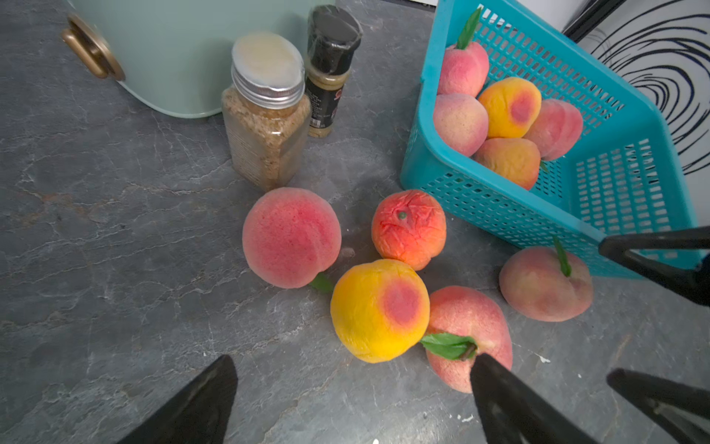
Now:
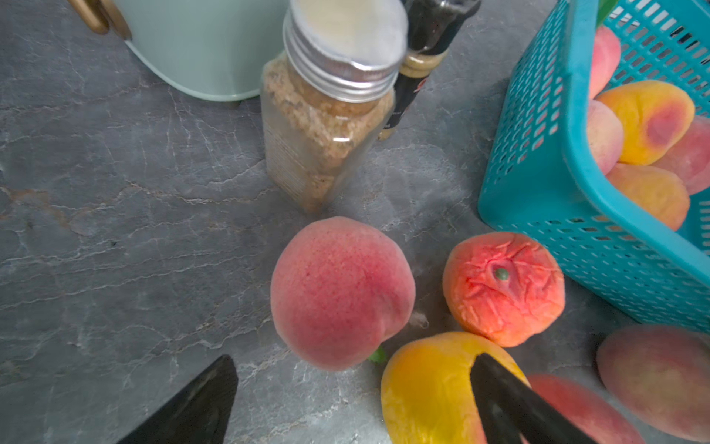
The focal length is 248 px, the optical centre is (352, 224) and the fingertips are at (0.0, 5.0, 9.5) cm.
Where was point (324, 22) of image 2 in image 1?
[252, 66]
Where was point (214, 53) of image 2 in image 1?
[186, 85]
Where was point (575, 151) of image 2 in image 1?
[423, 126]
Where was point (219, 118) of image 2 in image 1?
[193, 131]
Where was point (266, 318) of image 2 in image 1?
[243, 270]
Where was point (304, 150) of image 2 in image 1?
[254, 142]
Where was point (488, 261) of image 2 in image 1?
[393, 209]
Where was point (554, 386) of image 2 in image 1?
[449, 289]
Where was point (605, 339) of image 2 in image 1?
[502, 266]
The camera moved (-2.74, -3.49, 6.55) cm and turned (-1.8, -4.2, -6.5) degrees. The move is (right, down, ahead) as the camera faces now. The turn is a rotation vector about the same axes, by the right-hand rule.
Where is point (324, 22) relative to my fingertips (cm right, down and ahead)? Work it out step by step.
Match in image 1: (252, 66)
Lens distortion: small
Without the rotation = (252, 66) rotated by (1.8, 4.2, 6.5) degrees = (289, 49)
Shift in x = 289 − 324 = -35 px
Pixels from centre = 289 − 352 = -63 px
Depth = (focal length × move right − pixels from centre × move ahead) / shift = (248 × (-2.74) − (-63) × 6.55) / (-35) = (-679.52 − (-412.65)) / (-35) = -266.87 / (-35) = 7.6 cm
Right of the camera ≈ -0.9 cm
Down from the camera ≈ -5.8 cm
From the fingertips = (right, down, depth) − fingertips = (-0.9, -5.8, 7.6) − (0.0, 5.0, 9.5) = (-0.9, -10.8, -1.9) cm
Between the fingers? no
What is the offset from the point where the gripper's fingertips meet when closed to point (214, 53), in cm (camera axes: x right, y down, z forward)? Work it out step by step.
Match in image 1: (186, 85)
Lens distortion: small, but non-square pixels can throw off triangulation
Depth ≈ 13.5 cm
Right of the camera ≈ -7.5 cm
Down from the camera ≈ -8.7 cm
From the fingertips = (right, down, depth) − fingertips = (-7.5, -8.7, 13.5) − (0.0, 5.0, 9.5) = (-7.5, -13.7, 4.0) cm
Between the fingers? no
